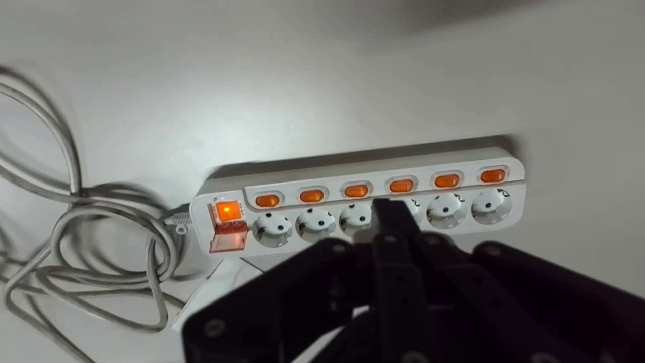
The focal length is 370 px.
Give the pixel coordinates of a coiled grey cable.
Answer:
[152,277]

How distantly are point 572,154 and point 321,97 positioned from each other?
25.7 cm

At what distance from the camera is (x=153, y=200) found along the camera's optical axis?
1.273 ft

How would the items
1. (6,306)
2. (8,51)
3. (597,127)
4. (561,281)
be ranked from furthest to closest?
(6,306) > (597,127) > (8,51) > (561,281)

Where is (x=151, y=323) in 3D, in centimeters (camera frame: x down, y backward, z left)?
(17.1, -44.9, 21.0)

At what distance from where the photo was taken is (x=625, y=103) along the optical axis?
0.350 meters

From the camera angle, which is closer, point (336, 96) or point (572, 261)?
point (336, 96)

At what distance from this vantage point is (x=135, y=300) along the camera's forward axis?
43.5 centimetres

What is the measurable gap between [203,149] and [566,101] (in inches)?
13.79

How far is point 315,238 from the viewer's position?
0.369 metres

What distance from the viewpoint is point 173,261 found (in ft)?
1.305

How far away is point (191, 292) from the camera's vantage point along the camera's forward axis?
438mm

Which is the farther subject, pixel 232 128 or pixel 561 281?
pixel 232 128

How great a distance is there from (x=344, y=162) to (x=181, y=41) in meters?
0.184

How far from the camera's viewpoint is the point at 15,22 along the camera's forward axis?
314 millimetres

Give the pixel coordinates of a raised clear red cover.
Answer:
[230, 237]

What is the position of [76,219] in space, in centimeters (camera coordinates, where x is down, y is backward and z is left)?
(3.8, -39.6, 26.6)

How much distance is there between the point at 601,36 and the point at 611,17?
0.015 metres

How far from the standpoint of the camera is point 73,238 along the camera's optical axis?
0.406 metres
